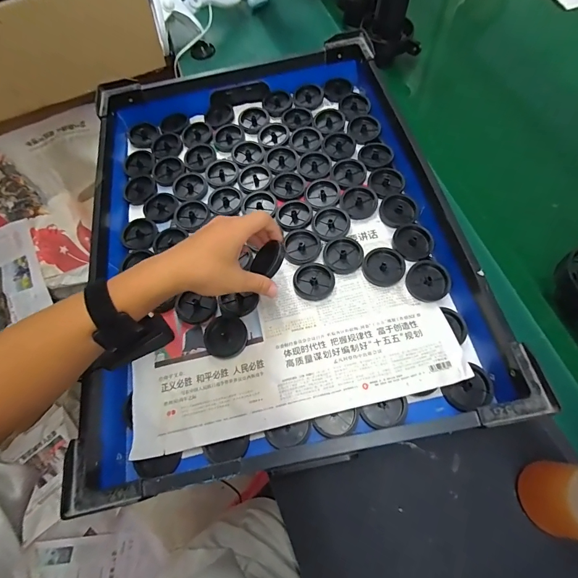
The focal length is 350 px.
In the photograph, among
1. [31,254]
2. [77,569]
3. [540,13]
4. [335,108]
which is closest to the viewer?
[335,108]

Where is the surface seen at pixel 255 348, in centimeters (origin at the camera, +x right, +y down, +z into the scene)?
(-4.1, 7.3, 42.6)

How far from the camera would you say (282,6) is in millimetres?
799

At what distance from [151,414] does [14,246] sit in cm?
82.3

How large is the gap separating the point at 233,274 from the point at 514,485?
364mm

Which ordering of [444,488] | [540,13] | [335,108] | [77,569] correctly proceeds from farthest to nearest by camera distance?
[77,569] → [540,13] → [335,108] → [444,488]

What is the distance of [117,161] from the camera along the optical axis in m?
0.569

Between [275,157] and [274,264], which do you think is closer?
[274,264]

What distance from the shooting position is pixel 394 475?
37.5 cm

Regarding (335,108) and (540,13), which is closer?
(335,108)

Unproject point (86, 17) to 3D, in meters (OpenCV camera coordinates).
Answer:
(-0.430, -0.577, 0.738)

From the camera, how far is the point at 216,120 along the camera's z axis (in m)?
0.609

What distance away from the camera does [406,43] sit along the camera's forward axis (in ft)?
2.096

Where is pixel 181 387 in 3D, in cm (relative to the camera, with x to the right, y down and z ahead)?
(-12.9, 11.8, 41.6)

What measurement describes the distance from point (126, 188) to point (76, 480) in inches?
16.53

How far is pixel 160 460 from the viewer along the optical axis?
38.9 centimetres

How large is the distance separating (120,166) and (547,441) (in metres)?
0.691

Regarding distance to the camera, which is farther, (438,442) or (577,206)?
(577,206)

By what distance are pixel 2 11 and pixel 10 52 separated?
0.242ft

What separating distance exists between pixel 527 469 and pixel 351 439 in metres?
0.192

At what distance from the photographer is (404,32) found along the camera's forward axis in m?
0.650

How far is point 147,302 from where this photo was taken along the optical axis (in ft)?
1.023

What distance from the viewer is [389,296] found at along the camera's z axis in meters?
0.441
